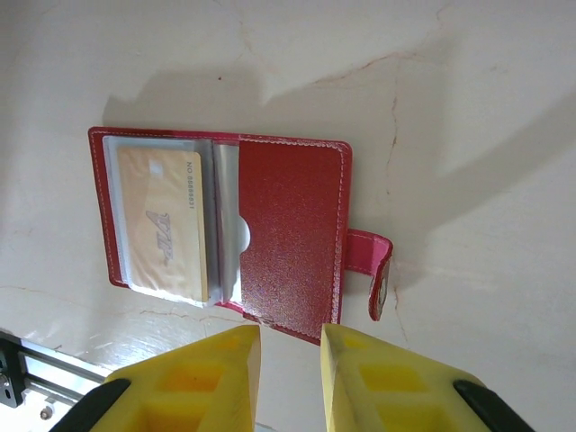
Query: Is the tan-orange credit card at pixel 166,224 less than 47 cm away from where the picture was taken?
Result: Yep.
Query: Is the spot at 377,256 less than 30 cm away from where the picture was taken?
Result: Yep.
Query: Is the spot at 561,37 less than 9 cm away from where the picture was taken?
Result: Nope.
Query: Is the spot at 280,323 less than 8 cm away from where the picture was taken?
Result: Nope.
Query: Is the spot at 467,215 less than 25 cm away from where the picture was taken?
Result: Yep.
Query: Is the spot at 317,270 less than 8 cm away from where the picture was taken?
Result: Nope.
